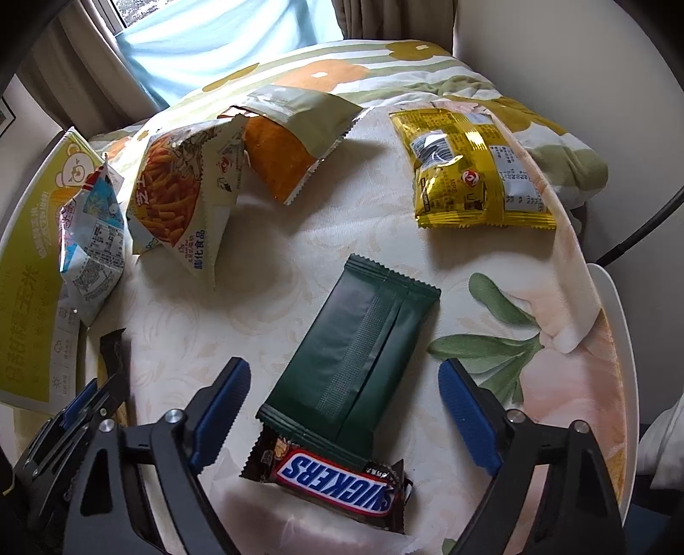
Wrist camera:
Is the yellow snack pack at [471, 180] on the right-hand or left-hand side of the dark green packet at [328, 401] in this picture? Right
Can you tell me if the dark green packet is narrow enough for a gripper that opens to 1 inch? Nope
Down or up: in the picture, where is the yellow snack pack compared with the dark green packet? Up
